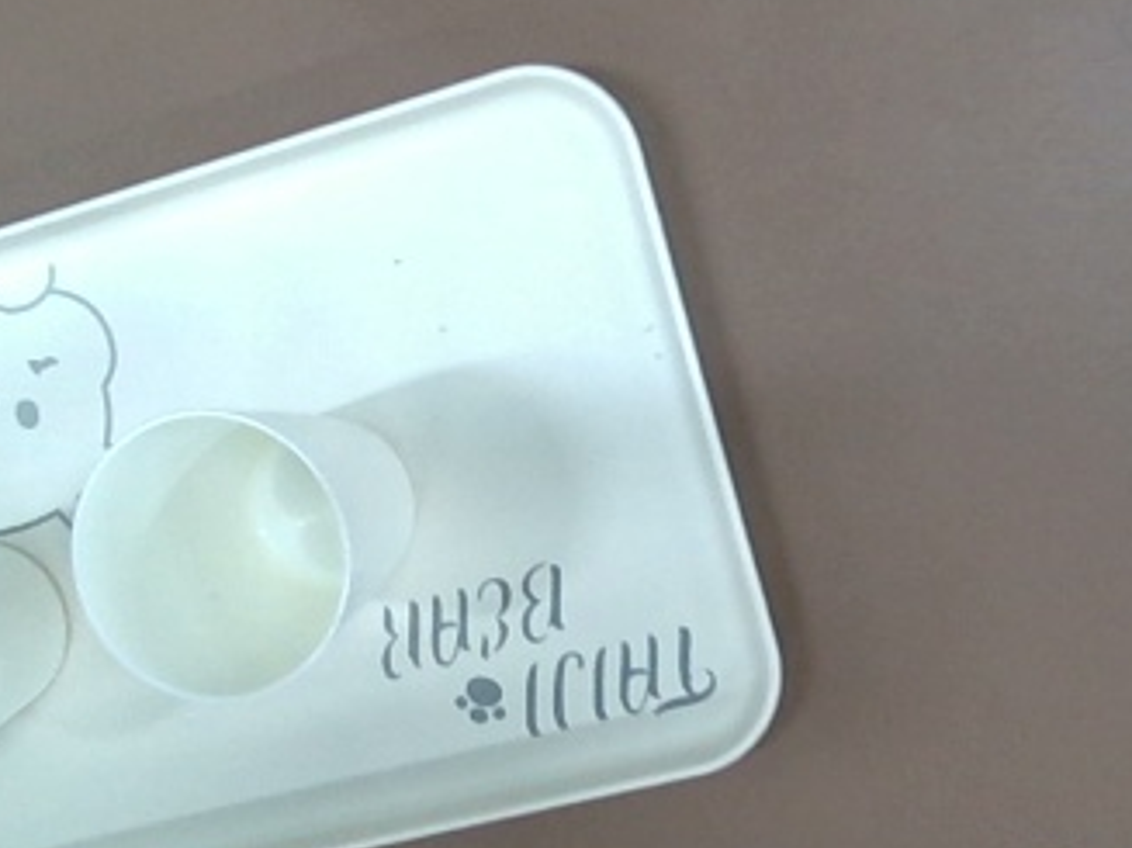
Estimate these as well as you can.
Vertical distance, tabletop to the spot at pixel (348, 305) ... 0 centimetres
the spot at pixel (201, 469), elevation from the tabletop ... 4 centimetres
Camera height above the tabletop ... 41 centimetres
